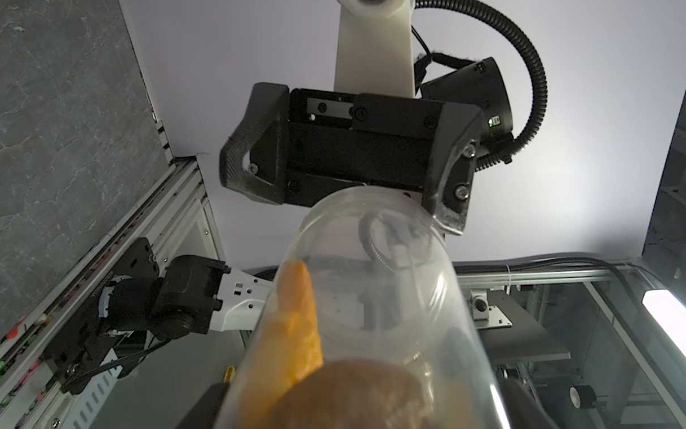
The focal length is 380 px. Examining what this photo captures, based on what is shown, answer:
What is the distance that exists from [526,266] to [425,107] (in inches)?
28.69

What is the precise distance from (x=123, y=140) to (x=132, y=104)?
5.6 cm

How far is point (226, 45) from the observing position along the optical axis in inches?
24.47

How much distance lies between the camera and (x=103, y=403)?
49.2 centimetres

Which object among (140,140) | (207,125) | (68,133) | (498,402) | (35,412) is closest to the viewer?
(498,402)

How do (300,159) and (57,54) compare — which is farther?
(57,54)

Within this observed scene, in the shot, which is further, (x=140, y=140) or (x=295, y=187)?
(x=140, y=140)

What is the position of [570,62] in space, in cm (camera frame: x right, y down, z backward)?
(38.3, -24.0, -61.3)

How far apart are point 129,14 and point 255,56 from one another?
0.625 feet

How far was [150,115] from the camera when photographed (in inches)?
23.75

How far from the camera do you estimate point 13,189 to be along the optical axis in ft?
1.222

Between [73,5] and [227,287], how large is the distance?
1.194ft

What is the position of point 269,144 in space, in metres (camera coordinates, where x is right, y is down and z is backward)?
(-0.037, -0.034, -0.191)

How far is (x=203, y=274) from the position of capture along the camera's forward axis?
1.530 ft

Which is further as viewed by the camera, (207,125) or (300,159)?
(207,125)

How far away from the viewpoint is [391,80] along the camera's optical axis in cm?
19.6

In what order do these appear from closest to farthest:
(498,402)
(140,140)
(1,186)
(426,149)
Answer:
(498,402) < (426,149) < (1,186) < (140,140)

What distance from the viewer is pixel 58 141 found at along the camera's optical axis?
42.4 centimetres

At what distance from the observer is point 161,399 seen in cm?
62.3

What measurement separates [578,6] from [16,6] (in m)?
0.736

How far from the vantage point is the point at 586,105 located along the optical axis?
25.46 inches

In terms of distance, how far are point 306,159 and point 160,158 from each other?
0.507 metres

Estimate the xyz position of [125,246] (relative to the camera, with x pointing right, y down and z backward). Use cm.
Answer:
(-29.5, 3.9, -52.8)
